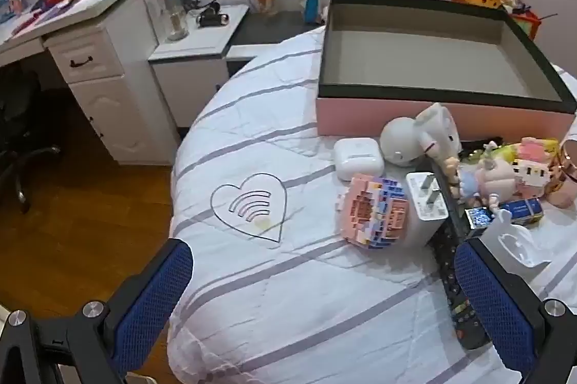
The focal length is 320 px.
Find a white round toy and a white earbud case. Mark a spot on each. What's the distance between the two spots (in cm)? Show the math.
White round toy: pixel (411, 136), depth ≈ 25.7 cm
White earbud case: pixel (358, 156), depth ≈ 27.0 cm
Difference in the image plane ≈ 4.7 cm
Depth difference = 27.0 - 25.7 = 1.3 cm
Total distance = √(difference in the image plane² + depth difference²) = √(4.7² + 1.3²) = 4.9 cm
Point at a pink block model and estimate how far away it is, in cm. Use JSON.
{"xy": [375, 213], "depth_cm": 20.9}
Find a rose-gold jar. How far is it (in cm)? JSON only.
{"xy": [575, 172], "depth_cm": 21.2}
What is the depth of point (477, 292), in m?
0.09
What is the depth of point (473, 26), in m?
0.43
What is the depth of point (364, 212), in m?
0.23
